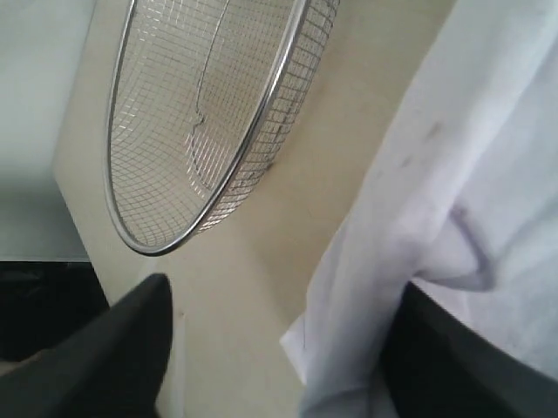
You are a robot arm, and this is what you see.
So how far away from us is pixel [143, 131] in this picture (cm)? 39
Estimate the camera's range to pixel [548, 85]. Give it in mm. 152
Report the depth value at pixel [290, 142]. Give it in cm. 27
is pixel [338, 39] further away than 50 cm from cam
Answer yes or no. No
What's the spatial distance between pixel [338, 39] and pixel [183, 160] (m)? 0.18
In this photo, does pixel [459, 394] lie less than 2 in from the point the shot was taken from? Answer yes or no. No
